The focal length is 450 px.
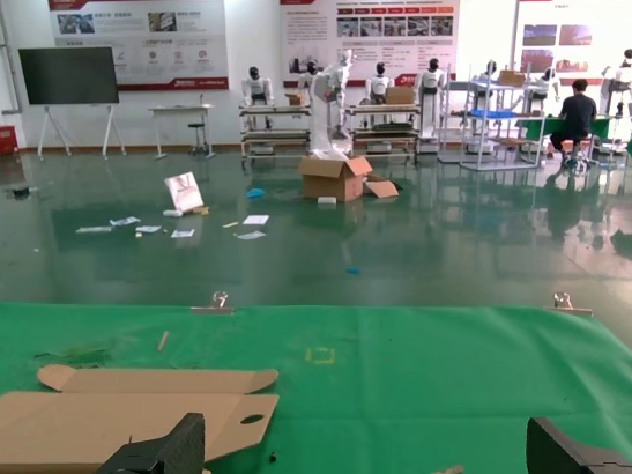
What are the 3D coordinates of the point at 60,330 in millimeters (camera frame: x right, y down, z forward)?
(-399, 146, 725)

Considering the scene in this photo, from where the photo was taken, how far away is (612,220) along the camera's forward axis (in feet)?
13.88

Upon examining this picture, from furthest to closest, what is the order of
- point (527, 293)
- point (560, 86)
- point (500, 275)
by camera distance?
point (560, 86)
point (500, 275)
point (527, 293)

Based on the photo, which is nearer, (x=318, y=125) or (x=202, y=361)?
(x=202, y=361)

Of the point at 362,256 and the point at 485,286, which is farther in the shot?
the point at 362,256

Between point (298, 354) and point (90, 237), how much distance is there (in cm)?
365.8

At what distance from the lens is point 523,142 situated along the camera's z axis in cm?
586.1

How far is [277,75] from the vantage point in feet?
22.39

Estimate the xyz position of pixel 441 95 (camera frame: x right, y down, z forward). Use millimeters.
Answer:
(1850, -2078, 6533)

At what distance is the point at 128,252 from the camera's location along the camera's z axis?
11.428 ft

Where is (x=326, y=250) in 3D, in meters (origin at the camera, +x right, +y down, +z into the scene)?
(0.084, 0.103, 3.514)

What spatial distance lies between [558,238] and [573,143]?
251.9 centimetres

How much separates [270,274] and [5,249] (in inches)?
82.40

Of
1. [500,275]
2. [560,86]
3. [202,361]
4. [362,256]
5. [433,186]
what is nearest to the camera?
[202,361]

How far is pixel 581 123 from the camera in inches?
213.89

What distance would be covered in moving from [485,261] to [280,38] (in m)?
4.91

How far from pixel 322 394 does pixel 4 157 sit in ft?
25.75

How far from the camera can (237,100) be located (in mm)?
6926

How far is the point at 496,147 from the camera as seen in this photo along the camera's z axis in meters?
6.51

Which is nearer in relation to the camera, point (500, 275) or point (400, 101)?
point (500, 275)

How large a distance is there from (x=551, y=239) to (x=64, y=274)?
373.2cm

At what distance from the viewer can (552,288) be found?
2.90 metres

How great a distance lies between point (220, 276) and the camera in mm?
3065
